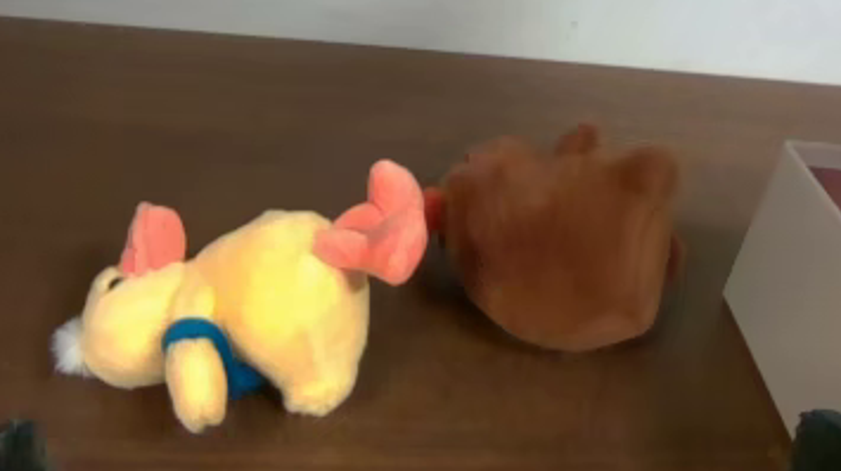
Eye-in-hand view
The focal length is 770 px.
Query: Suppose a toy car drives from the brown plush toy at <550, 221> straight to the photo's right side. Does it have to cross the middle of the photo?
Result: No.
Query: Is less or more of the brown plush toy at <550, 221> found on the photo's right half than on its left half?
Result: More.
